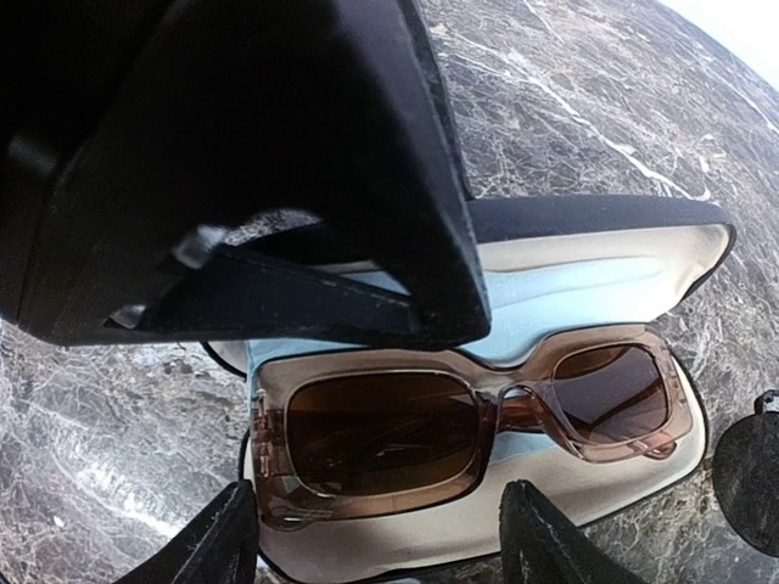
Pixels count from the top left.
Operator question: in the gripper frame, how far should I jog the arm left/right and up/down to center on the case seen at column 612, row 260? right by 65 millimeters / up by 50 millimeters
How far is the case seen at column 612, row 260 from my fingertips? 90 millimeters
